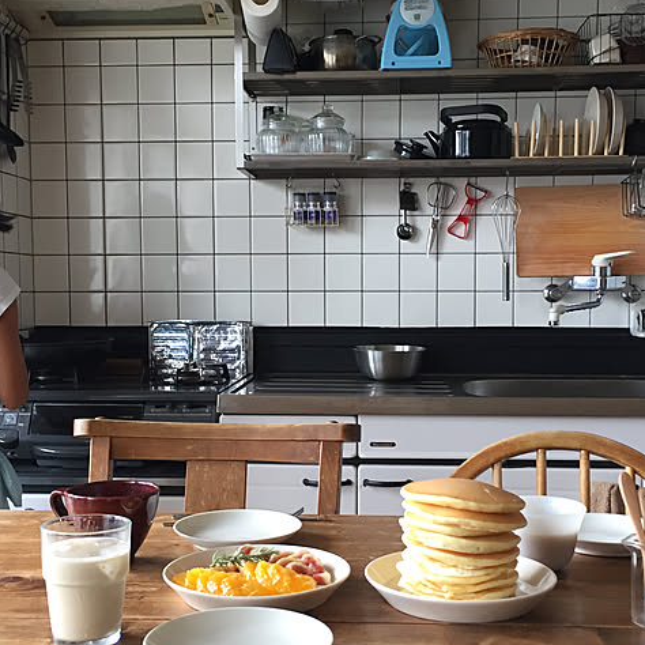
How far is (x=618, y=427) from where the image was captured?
2513 mm

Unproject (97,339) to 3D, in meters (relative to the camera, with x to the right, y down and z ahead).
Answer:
(-0.78, 0.06, 3.24)

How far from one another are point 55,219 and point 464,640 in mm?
2706

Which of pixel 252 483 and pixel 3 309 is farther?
pixel 252 483

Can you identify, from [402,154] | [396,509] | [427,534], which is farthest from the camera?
[402,154]

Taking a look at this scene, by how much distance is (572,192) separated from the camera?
3.12 meters

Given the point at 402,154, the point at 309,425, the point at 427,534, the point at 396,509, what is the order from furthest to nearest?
the point at 402,154
the point at 396,509
the point at 309,425
the point at 427,534

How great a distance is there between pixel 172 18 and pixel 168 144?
41cm

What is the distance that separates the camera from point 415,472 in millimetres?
2537

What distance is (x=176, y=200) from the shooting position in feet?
10.7

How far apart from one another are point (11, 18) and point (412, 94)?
4.41 ft

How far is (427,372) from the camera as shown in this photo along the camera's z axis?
10.4 feet

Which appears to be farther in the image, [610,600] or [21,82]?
[21,82]

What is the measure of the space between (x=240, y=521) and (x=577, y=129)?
203 cm

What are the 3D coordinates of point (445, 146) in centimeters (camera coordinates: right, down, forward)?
(38, -55, 295)

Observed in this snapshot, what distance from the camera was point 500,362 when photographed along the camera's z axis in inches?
124

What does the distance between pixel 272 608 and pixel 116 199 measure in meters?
2.57

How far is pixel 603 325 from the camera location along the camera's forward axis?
316 cm

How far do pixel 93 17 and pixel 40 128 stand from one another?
43cm

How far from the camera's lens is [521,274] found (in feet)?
10.3

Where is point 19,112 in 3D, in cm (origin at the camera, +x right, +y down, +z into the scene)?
(-103, -71, 322)

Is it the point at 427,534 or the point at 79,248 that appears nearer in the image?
the point at 427,534

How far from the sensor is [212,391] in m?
2.70
